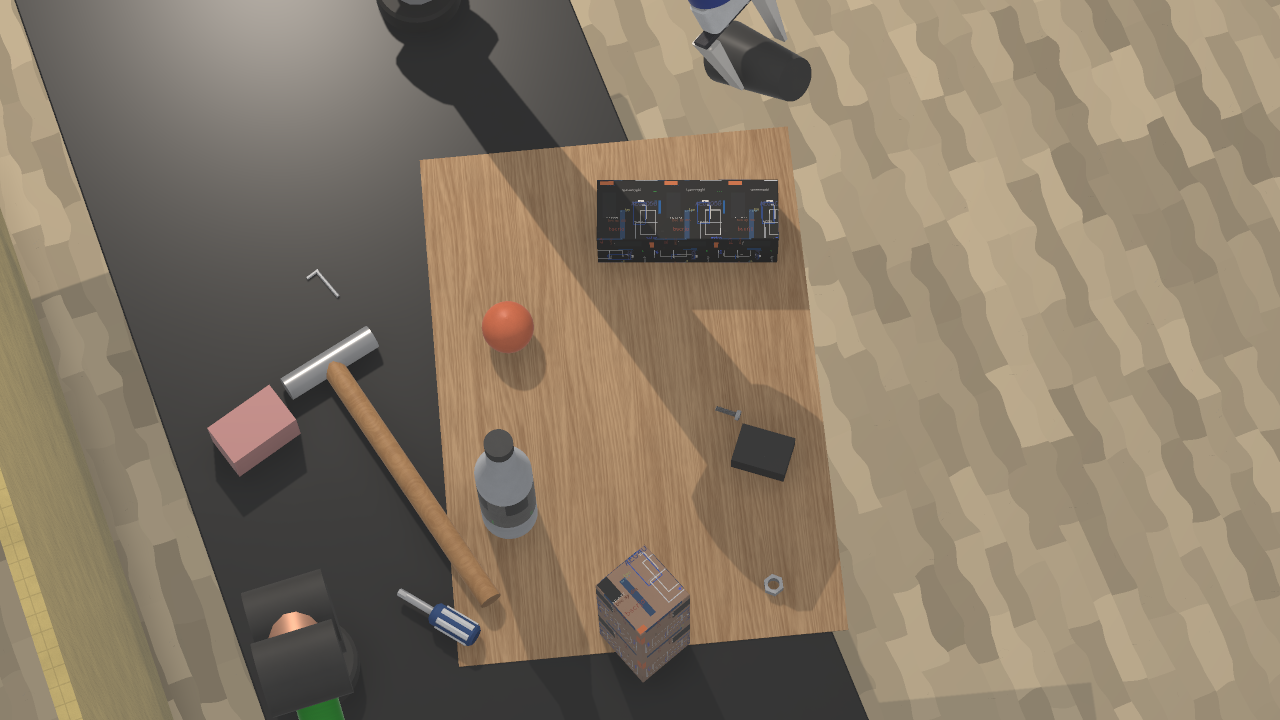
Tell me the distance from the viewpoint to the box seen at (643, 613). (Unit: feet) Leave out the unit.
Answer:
10.7
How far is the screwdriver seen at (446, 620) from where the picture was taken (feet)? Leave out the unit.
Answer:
11.3
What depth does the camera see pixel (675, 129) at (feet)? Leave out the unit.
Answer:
14.5
